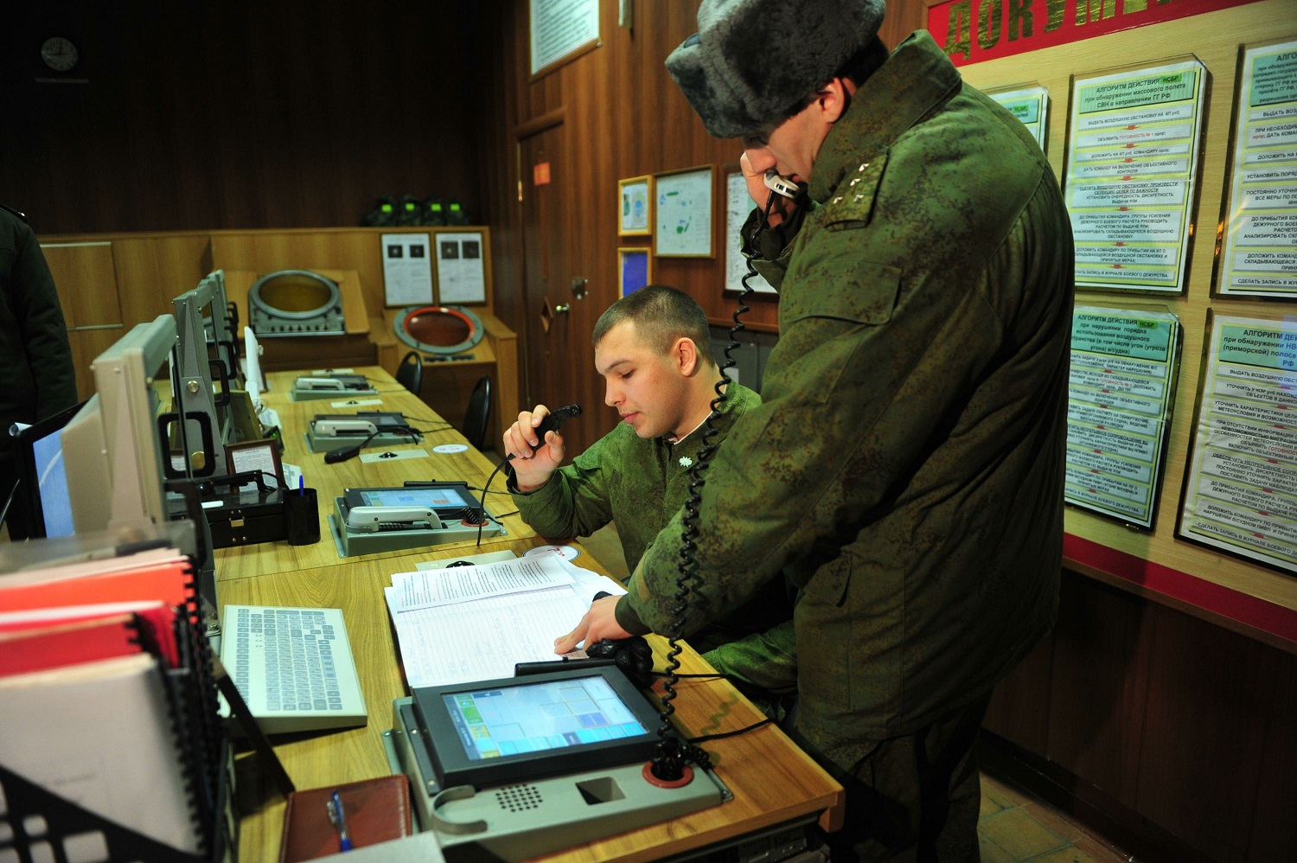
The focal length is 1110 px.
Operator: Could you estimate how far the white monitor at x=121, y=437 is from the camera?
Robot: 1.73 m
